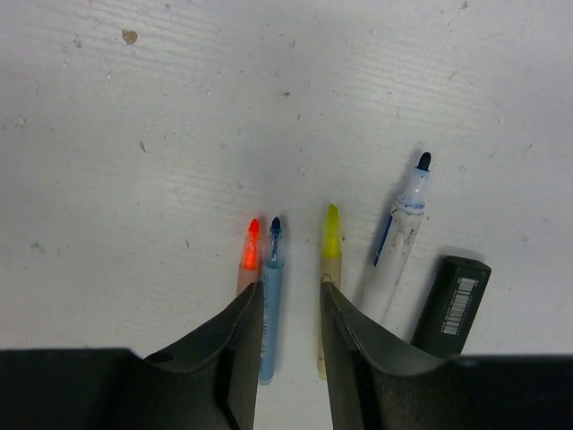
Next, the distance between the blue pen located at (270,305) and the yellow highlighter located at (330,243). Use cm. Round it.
About 5 centimetres

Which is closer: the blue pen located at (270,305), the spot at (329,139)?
The spot at (329,139)

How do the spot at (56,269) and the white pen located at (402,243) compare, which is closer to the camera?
The white pen located at (402,243)

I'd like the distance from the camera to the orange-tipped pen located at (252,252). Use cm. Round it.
About 18 centimetres

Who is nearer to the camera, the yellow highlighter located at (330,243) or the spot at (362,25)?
The spot at (362,25)

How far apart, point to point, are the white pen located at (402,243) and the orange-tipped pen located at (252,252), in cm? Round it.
About 7 centimetres

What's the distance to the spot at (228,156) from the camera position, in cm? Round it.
About 17 centimetres

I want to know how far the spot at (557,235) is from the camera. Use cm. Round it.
About 17 centimetres

